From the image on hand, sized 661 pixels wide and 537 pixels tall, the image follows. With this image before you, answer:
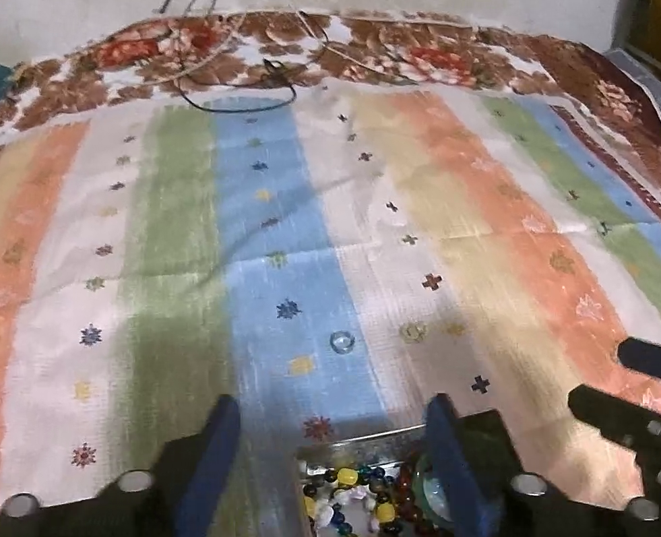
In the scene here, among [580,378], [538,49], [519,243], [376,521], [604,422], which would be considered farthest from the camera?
[538,49]

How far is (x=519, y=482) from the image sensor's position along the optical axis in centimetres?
7.6

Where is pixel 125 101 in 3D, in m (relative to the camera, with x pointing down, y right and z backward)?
(-0.310, -0.369, -0.644)

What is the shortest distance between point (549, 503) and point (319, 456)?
0.189 metres

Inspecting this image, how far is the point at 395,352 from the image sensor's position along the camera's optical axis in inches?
13.76

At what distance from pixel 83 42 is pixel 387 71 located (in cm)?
70.9

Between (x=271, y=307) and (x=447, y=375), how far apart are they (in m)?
0.168

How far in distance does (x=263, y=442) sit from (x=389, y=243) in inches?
9.60

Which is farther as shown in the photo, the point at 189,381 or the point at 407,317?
the point at 407,317

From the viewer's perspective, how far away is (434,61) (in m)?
0.817

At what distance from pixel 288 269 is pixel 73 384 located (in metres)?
0.230

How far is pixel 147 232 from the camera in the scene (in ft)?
1.405

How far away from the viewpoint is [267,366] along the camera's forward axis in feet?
1.087

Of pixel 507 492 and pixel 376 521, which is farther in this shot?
pixel 376 521

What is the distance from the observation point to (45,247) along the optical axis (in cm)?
40.0

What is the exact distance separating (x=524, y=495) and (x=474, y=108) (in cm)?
77.6

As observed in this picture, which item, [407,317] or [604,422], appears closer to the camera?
[604,422]

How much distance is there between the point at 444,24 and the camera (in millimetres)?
912

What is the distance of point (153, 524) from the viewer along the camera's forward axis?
63 mm

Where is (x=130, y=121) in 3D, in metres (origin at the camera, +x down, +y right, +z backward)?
(-0.246, -0.325, -0.594)

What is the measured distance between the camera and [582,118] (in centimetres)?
81.2

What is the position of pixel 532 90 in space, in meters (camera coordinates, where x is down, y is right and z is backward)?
(-0.428, 0.471, -0.830)

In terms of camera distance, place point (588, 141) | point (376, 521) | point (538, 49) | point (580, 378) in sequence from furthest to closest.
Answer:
point (538, 49) → point (588, 141) → point (580, 378) → point (376, 521)
